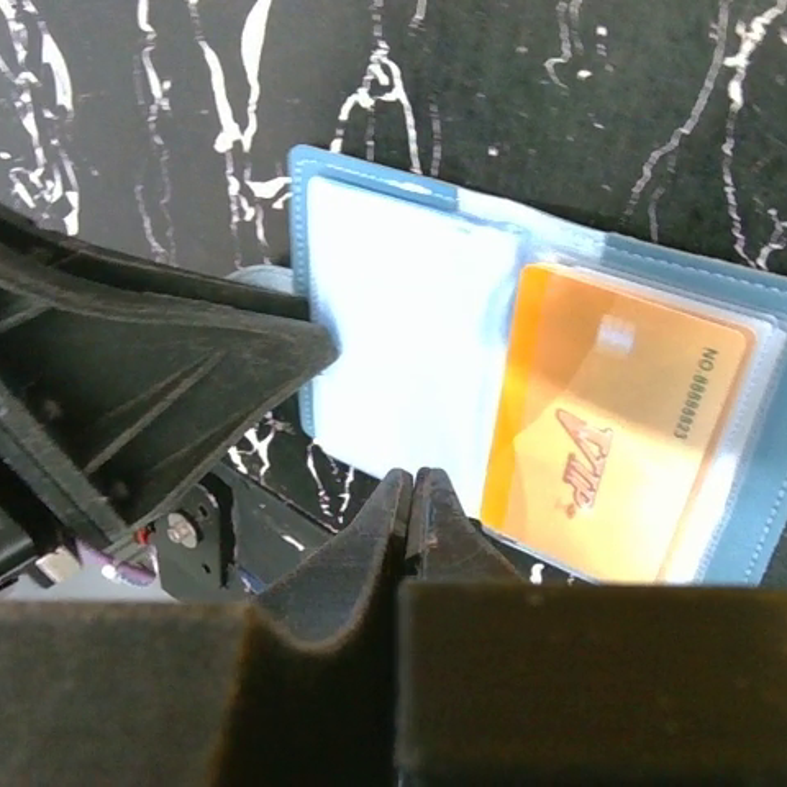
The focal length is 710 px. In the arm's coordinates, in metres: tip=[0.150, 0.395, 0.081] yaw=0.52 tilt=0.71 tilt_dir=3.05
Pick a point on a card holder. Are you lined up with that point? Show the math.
Card holder: pixel (422, 258)
Spot straight below the gripper: (537, 387)
Error right in the picture ≈ -0.038 m
Error up in the picture ≈ 0.029 m
Picture right, in the arm's axes = (cos(yaw), sin(yaw)) = (cos(0.52), sin(0.52)) = (0.868, 0.497)
Picture up, in the arm's axes = (-sin(yaw), cos(yaw)) = (-0.497, 0.868)
Move = error right × picture right + error up × picture up = -0.038 × (0.868, 0.497) + 0.029 × (-0.497, 0.868) = (-0.047, 0.006) m
New position = tip + move = (0.150, 0.395) + (-0.047, 0.006) = (0.103, 0.401) m
Length of the move = √((-0.047)² + 0.006²) = 0.047 m
Lined up (within 0.02 m)? 0.047 ≥ 0.02, so no
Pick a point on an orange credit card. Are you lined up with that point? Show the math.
Orange credit card: pixel (625, 364)
Spot straight below the gripper: (537, 387)
Error right in the picture ≈ 0.023 m
Error up in the picture ≈ 0.012 m
Picture right, in the arm's axes = (cos(yaw), sin(yaw)) = (cos(0.52), sin(0.52)) = (0.868, 0.497)
Picture up, in the arm's axes = (-sin(yaw), cos(yaw)) = (-0.497, 0.868)
Move = error right × picture right + error up × picture up = 0.023 × (0.868, 0.497) + 0.012 × (-0.497, 0.868) = (0.014, 0.022) m
New position = tip + move = (0.150, 0.395) + (0.014, 0.022) = (0.164, 0.417) m
Length of the move = √(0.014² + 0.022²) = 0.026 m
Lined up (within 0.02 m)? 0.026 ≥ 0.02, so no
